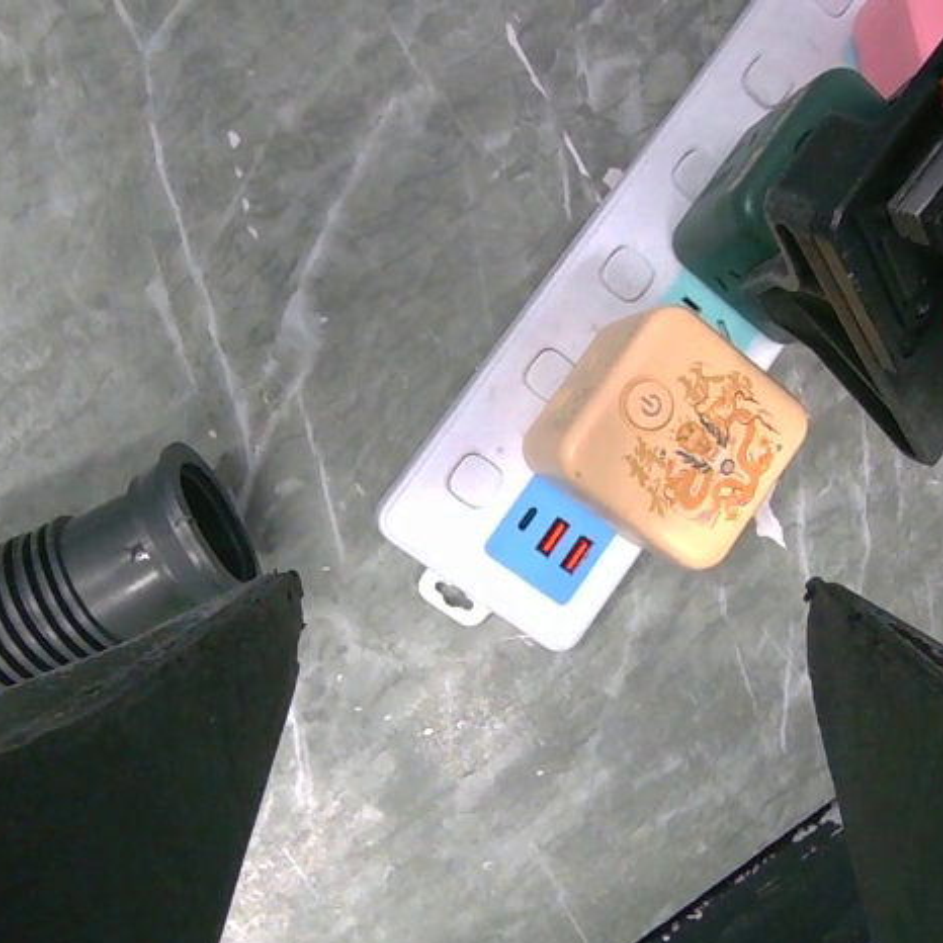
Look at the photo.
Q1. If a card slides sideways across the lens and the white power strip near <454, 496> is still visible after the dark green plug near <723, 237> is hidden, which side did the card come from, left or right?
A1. right

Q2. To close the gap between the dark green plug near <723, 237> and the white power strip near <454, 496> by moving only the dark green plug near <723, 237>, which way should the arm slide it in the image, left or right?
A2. left

